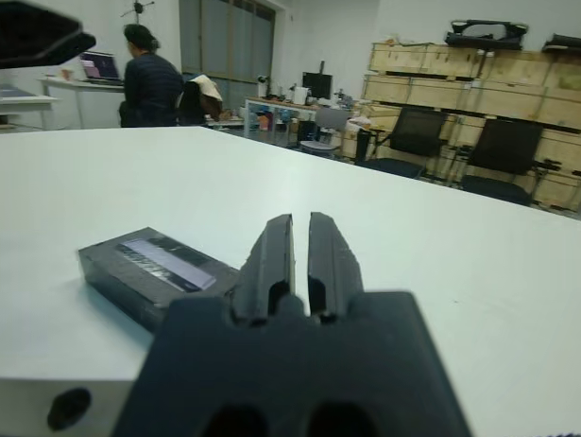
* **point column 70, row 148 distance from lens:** 531 millimetres
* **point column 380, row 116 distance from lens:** 3109 millimetres
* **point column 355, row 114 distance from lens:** 3290 millimetres
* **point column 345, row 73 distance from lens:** 4334 millimetres
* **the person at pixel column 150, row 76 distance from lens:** 2139 millimetres
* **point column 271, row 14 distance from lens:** 5020 millimetres
